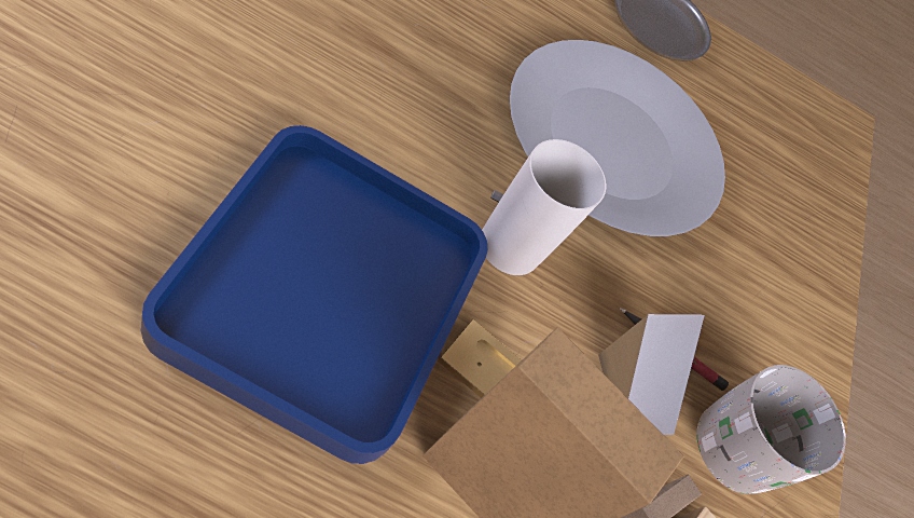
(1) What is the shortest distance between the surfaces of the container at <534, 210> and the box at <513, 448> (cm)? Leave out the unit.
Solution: 15.8
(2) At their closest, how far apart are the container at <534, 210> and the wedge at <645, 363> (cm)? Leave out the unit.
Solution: 9.8
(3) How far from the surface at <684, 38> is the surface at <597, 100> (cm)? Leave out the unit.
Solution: 21.1
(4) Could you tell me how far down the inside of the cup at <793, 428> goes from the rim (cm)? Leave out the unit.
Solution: 8.2
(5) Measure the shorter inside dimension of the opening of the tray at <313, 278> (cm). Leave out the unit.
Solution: 20.2
